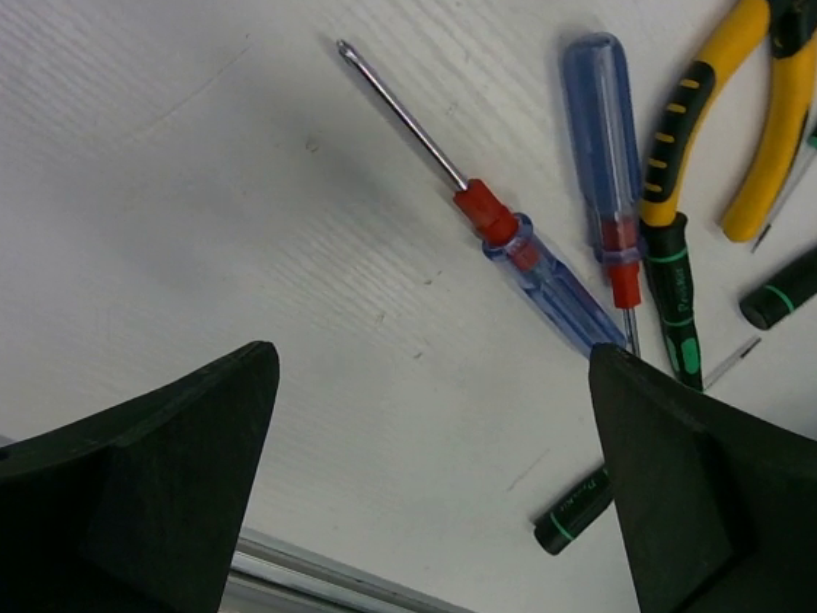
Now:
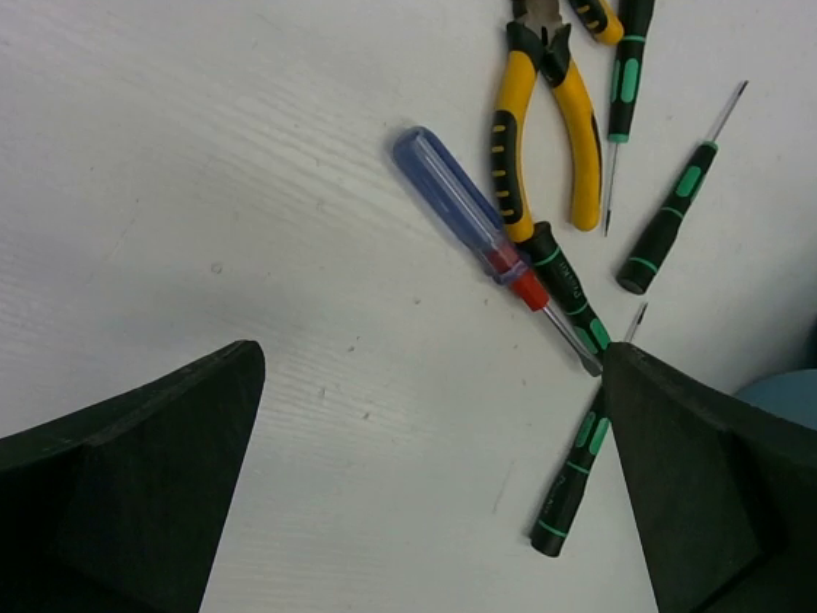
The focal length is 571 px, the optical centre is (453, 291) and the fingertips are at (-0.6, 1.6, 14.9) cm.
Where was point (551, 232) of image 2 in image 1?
[684, 230]
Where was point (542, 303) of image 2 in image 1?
[631, 303]
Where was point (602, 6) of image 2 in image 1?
out of view
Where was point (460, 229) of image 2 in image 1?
[591, 178]
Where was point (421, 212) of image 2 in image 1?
[558, 147]
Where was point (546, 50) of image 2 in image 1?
[794, 6]
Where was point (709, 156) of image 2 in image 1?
out of view
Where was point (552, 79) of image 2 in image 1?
[781, 46]
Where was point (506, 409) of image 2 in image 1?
[559, 396]
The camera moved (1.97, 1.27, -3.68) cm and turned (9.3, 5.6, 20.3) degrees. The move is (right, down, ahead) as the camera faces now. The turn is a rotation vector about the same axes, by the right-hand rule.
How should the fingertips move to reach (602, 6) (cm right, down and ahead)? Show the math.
Match in image 1: out of view, so can't triangulate
Depth ~ 26.3 cm
Right of the camera ~ 6.9 cm
Down from the camera ~ -13.3 cm
From the fingertips = (right, down, depth) - fingertips = (6.9, -13.3, 26.3) - (-0.6, 1.6, 14.9) = (7.5, -14.9, 11.4) cm
If I closed now, would that point be between the fingertips? no
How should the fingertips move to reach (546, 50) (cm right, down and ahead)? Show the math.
Match in image 1: (794, 6)
Lens distortion: small
With the camera's turn undone = (794, 6) rotated by (-9.3, -5.6, -20.3) degrees = (612, 44)
Disparity in x = 612 - 546 = 66 px
Pixels from centre = 612 - 453 = 159 px
Depth = (focal length * move right - pixels from centre * move ahead) / disparity = (571 * 1.97 - 159 * (-3.68)) / 66 = (1124.87 - (-585.12)) / 66 = 1709.99 / 66 = 25.9 cm
Right of the camera = (x - centre x) * depth / focal length = (546 - 453) * 25.9 / 571 = 4.2 cm
Down from the camera = (y - centre y) * depth / focal length = (50 - 291) * 25.9 / 571 = -10.9 cm
From the fingertips = (right, down, depth) - fingertips = (4.2, -10.9, 25.9) - (-0.6, 1.6, 14.9) = (4.8, -12.5, 11.0) cm
If I closed now, would that point be between the fingertips? no
